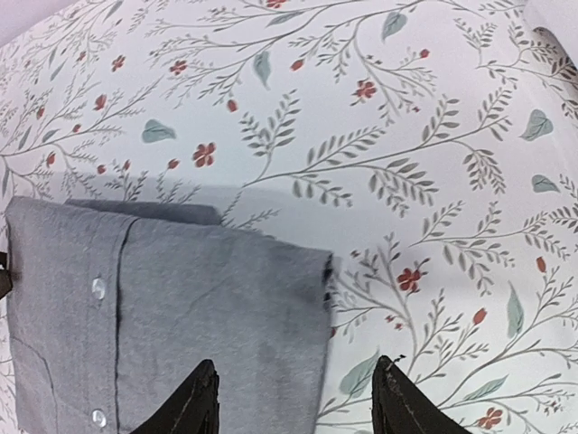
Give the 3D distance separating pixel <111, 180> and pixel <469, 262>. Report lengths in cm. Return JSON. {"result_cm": 24.1}
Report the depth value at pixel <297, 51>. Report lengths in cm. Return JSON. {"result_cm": 18.6}
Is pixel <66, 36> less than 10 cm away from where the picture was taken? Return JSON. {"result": false}
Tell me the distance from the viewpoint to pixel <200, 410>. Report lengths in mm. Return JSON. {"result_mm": 73}
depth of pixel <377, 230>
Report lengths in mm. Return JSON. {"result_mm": 160}
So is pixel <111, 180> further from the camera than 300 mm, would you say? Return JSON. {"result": false}
